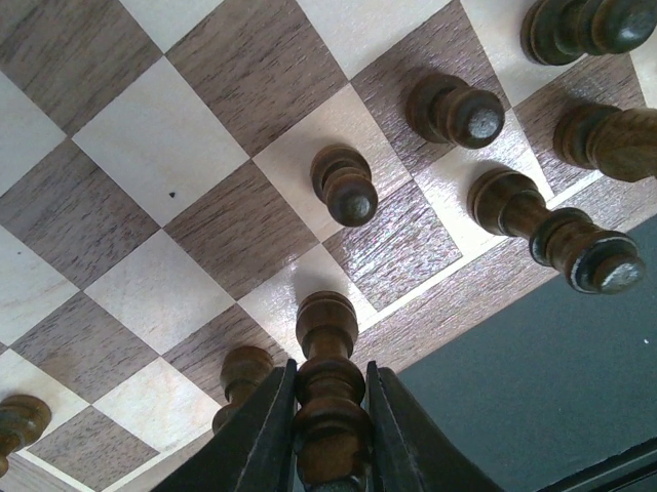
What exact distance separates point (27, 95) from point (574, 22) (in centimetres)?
12.0

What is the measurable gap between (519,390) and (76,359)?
17.3 centimetres

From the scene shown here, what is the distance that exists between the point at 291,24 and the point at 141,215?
60mm

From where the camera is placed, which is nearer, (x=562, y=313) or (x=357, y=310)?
(x=357, y=310)

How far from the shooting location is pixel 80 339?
0.118 metres

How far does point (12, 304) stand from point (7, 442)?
41 mm

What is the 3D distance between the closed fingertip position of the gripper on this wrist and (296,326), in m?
0.024

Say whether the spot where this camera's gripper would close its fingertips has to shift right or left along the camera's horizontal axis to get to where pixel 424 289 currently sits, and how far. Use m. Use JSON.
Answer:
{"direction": "right", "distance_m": 0.028}

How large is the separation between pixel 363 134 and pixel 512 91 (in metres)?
0.039

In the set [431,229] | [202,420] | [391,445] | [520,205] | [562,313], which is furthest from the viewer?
[562,313]

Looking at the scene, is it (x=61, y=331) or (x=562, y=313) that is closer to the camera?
(x=61, y=331)

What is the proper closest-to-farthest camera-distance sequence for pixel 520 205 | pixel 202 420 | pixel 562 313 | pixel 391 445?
pixel 391 445 → pixel 520 205 → pixel 202 420 → pixel 562 313

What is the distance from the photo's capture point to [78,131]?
0.310 ft

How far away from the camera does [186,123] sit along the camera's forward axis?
9.6 cm

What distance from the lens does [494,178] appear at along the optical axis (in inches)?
4.07

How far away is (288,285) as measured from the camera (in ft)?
0.385

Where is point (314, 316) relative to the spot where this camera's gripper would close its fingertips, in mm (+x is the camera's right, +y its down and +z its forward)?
(-5, -15, 13)

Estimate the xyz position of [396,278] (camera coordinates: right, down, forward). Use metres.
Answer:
(0.020, 0.009, 0.120)

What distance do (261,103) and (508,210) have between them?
65 mm

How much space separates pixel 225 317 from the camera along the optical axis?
0.120m

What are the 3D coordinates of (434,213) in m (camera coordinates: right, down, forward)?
(0.029, -0.010, 0.113)

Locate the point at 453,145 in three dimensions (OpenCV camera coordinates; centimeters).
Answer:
(3.2, -2.7, 10.5)

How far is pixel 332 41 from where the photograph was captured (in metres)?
0.092

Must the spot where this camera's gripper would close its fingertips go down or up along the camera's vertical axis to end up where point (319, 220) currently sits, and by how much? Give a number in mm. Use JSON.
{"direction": "up", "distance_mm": 41}

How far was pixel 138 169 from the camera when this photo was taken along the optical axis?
0.099 meters

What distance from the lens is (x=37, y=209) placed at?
0.331 feet

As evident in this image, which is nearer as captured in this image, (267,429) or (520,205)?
(267,429)
